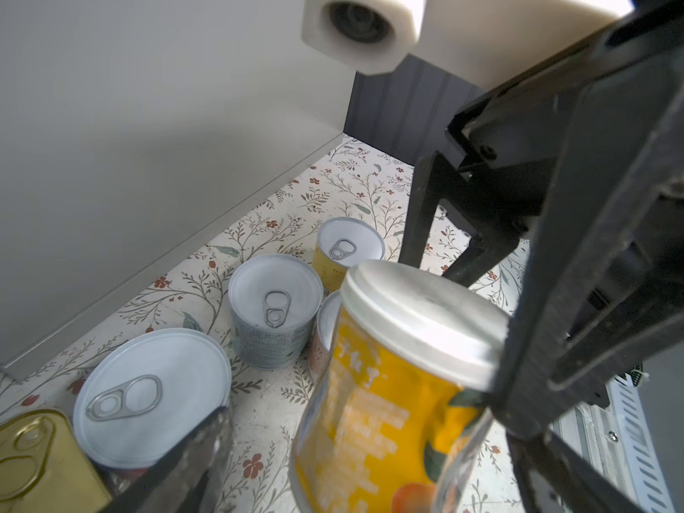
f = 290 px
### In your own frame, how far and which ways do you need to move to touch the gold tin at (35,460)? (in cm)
left 16.5, then down 6.2, then forward 2.7

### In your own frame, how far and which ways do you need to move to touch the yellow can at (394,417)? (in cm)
right 0.8, then up 1.8, then back 1.1

